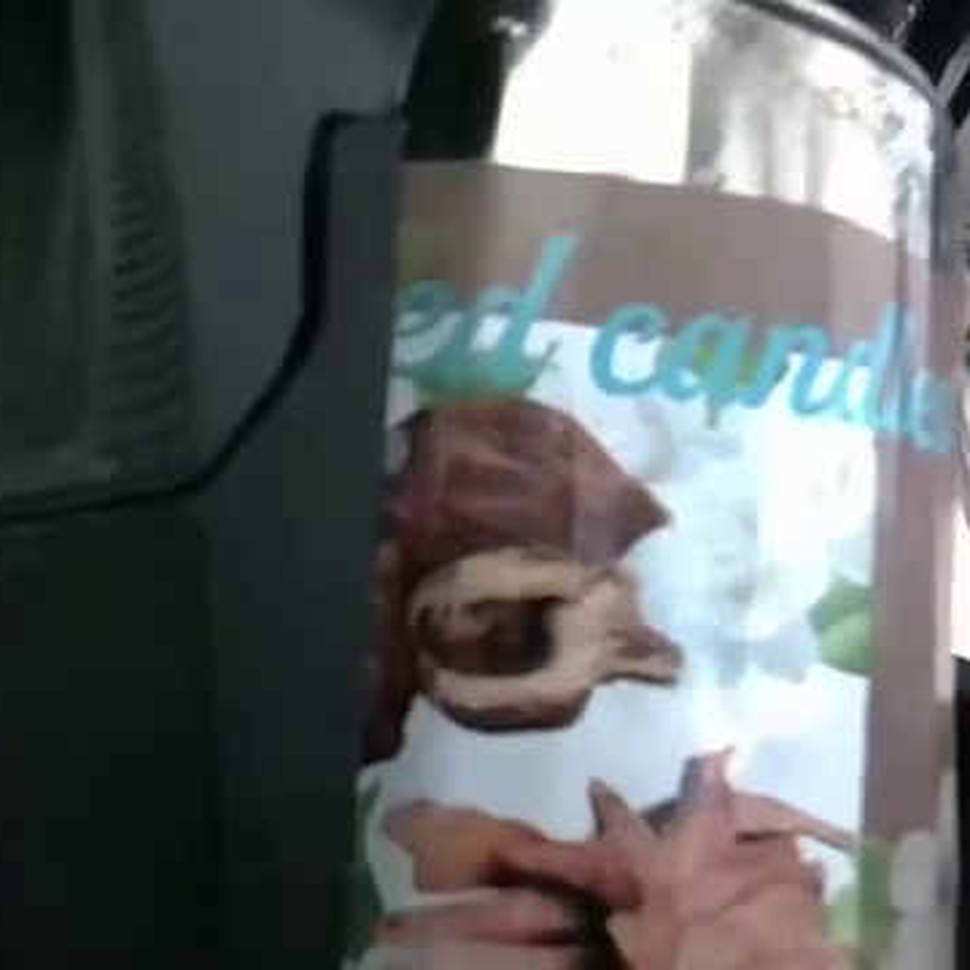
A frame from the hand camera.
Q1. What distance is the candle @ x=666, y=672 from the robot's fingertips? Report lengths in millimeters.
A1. around 58 millimeters

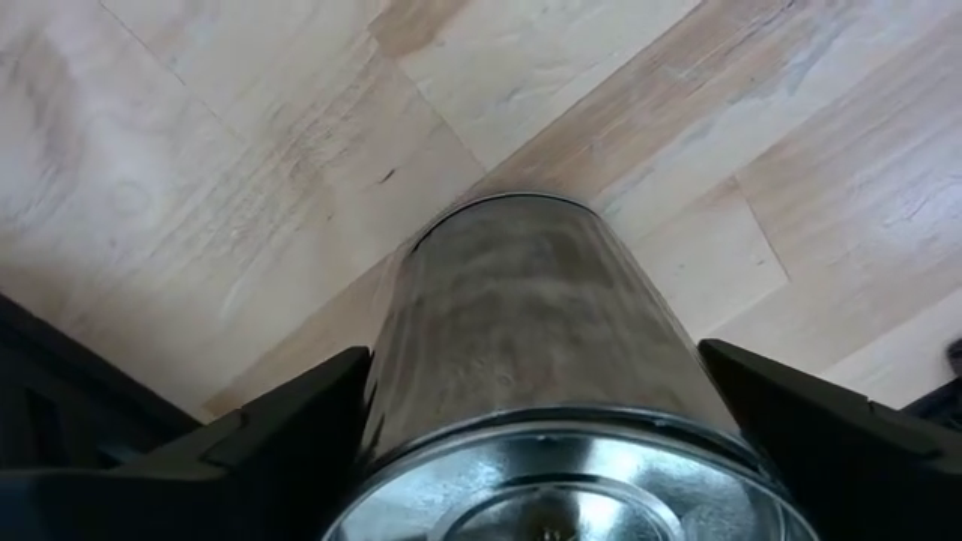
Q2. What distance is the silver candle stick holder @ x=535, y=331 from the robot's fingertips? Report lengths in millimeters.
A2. around 31 millimeters

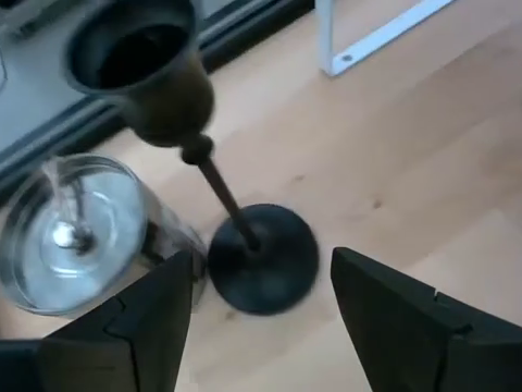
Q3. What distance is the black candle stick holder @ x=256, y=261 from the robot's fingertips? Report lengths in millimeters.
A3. around 106 millimeters

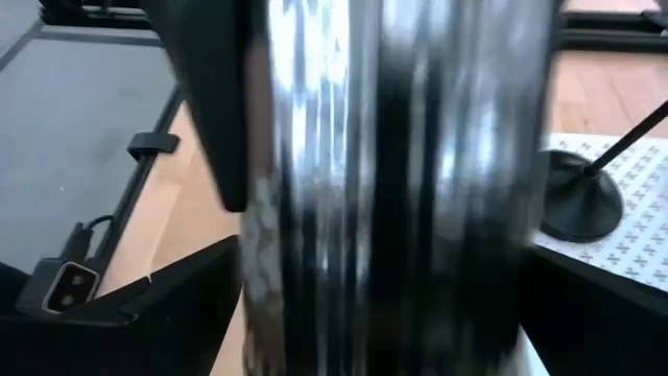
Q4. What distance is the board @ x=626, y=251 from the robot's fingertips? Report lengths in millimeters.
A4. around 189 millimeters

